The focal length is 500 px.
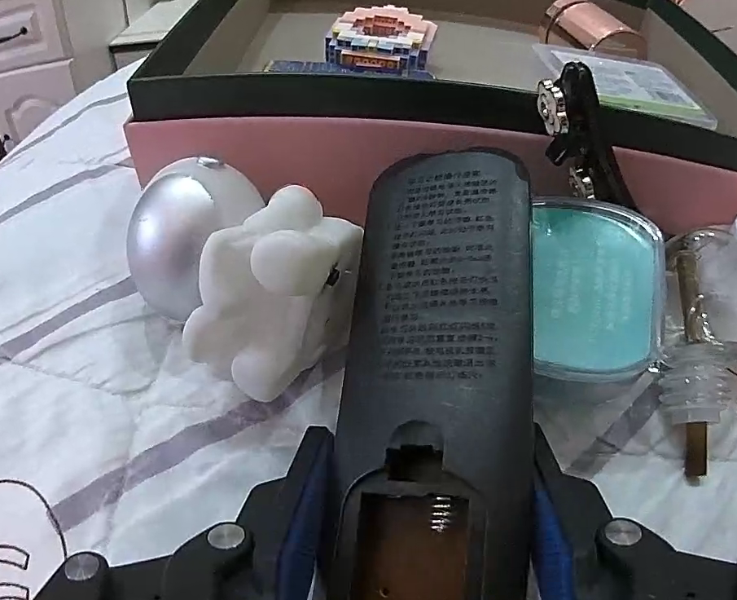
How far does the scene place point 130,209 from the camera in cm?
17.4

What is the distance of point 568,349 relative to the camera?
0.120 metres

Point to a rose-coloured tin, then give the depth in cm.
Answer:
[590, 23], 22.7 cm

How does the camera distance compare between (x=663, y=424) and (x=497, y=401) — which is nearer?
(x=497, y=401)

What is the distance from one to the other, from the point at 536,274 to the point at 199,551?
0.343 ft

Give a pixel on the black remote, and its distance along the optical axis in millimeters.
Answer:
(439, 394), 98 millimeters

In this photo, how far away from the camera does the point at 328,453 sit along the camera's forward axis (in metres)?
0.105

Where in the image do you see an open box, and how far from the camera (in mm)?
(349, 157), 148 mm

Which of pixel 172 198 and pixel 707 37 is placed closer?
pixel 172 198

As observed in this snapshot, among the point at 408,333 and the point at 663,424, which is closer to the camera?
the point at 408,333

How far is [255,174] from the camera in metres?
0.153

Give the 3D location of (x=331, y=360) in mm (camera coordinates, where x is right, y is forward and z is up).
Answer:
(-10, 140, -17)

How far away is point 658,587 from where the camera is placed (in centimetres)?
5.6

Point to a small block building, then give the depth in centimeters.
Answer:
[382,43], 21.5 centimeters

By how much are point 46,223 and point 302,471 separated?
5.89 inches

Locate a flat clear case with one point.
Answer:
(634, 88)

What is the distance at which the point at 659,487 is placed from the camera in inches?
4.65

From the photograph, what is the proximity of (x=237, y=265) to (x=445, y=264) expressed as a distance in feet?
0.150

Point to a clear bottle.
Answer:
(708, 304)

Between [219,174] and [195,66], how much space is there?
8.4 cm

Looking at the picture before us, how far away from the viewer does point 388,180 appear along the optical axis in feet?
0.425

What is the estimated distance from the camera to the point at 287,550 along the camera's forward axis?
0.074 meters

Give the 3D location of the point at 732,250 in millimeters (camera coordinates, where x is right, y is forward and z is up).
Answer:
(121, 136, 17)
